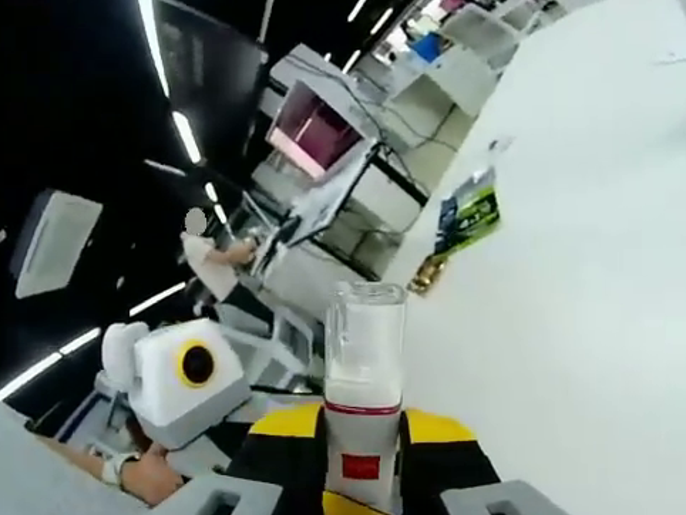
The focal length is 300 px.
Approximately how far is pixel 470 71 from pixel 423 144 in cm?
143.5

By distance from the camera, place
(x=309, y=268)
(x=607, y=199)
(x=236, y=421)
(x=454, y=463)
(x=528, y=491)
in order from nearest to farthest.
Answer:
(x=528, y=491), (x=454, y=463), (x=236, y=421), (x=607, y=199), (x=309, y=268)

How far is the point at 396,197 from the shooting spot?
2013 mm

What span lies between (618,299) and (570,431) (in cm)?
10.2

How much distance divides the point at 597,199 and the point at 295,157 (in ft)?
2.693

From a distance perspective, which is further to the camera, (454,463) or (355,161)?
(355,161)

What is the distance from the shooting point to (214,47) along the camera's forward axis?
1.560 ft

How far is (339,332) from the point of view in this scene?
9.3cm

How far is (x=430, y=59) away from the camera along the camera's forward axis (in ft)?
7.673

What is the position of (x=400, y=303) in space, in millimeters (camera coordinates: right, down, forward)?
(18, 14, 92)

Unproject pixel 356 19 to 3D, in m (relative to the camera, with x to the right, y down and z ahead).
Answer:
(0.148, -4.267, 4.131)

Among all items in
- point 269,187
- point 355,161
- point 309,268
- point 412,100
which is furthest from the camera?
point 269,187

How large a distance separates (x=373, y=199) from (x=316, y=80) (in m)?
1.400

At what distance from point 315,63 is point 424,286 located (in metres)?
4.893

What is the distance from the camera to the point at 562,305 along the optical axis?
194 millimetres

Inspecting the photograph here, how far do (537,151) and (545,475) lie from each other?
389mm

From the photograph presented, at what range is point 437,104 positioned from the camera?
3209 millimetres

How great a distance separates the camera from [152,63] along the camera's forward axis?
180.3cm

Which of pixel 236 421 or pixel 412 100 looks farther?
pixel 412 100

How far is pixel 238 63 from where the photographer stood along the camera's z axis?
50.0 cm

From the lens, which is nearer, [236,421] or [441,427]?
[441,427]

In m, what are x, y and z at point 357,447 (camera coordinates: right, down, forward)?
(0.004, 0.069, 0.094)

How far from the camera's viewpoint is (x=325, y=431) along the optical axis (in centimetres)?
9.5
